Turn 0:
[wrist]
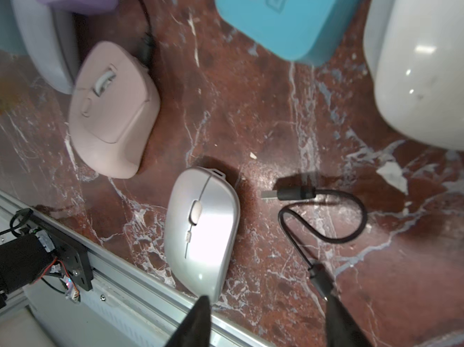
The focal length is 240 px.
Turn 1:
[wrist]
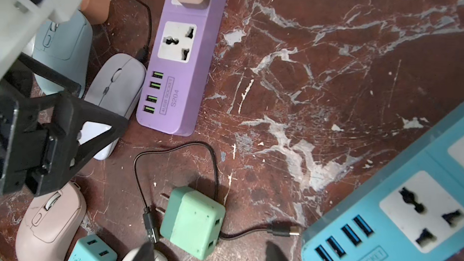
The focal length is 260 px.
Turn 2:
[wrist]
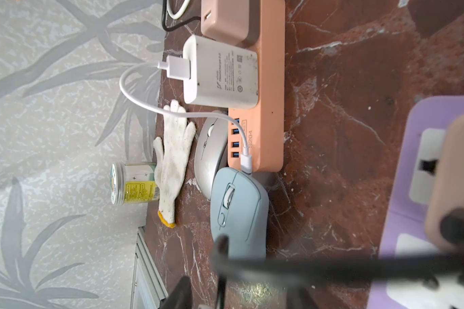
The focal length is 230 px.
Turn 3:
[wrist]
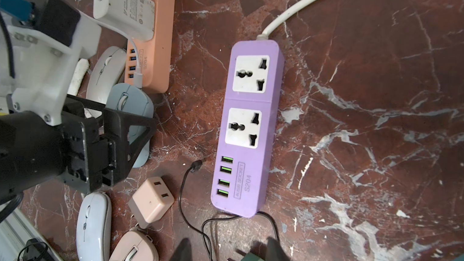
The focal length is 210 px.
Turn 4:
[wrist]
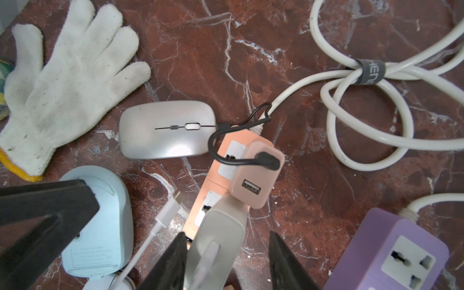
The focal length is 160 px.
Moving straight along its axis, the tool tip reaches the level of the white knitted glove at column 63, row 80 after 14.4 centimeters.
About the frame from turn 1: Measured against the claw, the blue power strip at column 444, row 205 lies right.
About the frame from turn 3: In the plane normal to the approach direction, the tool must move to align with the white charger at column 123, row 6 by 11.3 centimeters left and 10.0 centimeters up.
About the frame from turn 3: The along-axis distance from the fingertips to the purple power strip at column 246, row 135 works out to 11.3 centimeters.
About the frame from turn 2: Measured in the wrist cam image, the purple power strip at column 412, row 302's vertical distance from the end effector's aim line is 2.3 centimeters down.
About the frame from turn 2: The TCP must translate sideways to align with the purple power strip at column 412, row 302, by 8.6 centimeters right.
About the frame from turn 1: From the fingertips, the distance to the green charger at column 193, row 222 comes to 12.3 centimeters.
